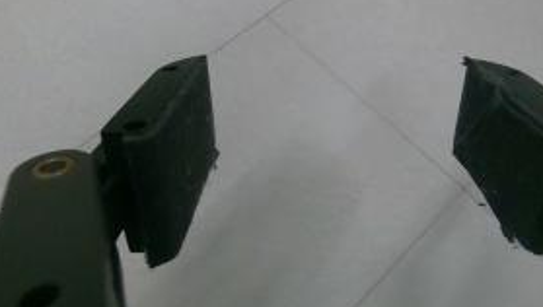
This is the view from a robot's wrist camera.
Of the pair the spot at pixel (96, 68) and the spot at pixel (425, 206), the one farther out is the spot at pixel (96, 68).
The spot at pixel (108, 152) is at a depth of 3.1 inches.
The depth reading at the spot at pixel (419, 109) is 5.4 inches.
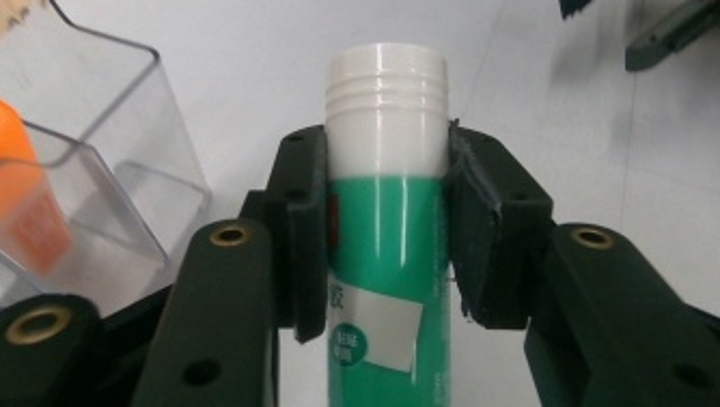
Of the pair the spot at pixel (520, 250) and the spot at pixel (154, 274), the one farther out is the spot at pixel (154, 274).
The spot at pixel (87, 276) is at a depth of 6.5 inches.
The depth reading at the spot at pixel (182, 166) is 8.1 inches.
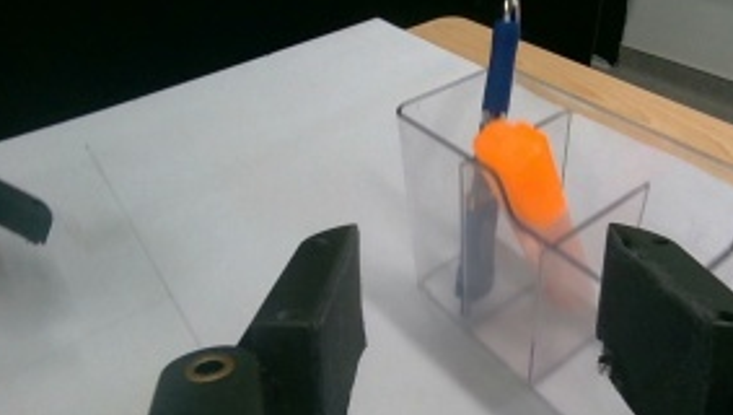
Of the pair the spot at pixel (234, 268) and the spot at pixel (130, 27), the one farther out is the spot at pixel (130, 27).
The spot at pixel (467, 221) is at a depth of 8.5 inches.
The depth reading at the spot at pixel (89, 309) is 12.2 inches.
